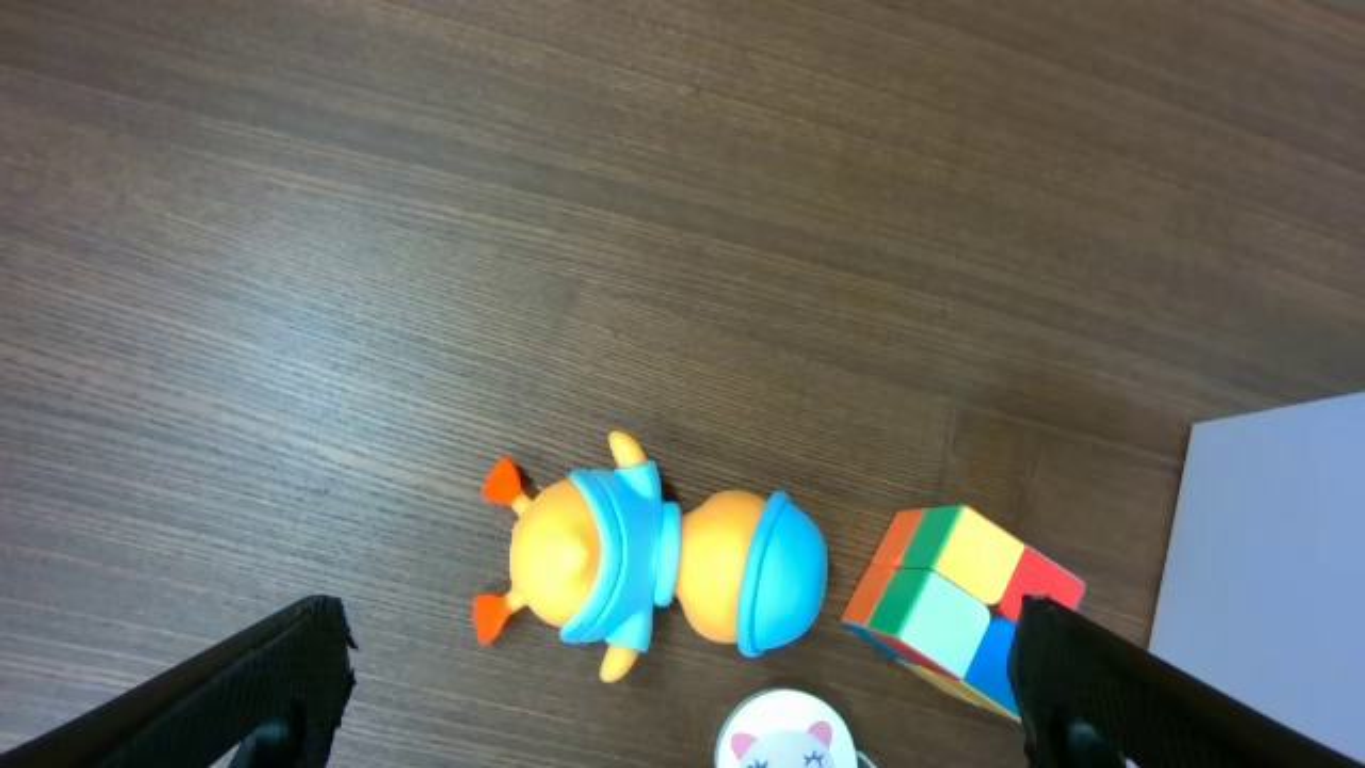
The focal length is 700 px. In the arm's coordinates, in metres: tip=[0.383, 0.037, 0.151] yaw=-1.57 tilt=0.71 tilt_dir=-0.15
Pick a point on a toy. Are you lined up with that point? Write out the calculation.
Toy: at (613, 553)
Going straight down, the gripper lands at: (626, 591)
Offset right in the picture ≈ -0.004 m
Offset up in the picture ≈ 0.011 m
Picture right, in the arm's axes = (cos(yaw), sin(yaw)) = (cos(-1.57), sin(-1.57)) = (0.001, -1.000)
Picture up, in the arm's axes = (-sin(yaw), cos(yaw)) = (1.000, 0.001)
Move = offset right × picture right + offset up × picture up = -0.004 × (0.001, -1.000) + 0.011 × (1.000, 0.001) = (0.011, 0.004) m
Target = tip + move = (0.383, 0.037) + (0.011, 0.004) = (0.394, 0.041) m
Distance to move = √(0.011² + 0.004²) = 0.012 m
Lined up (within 0.02 m)? 0.012 < 0.02, so yes
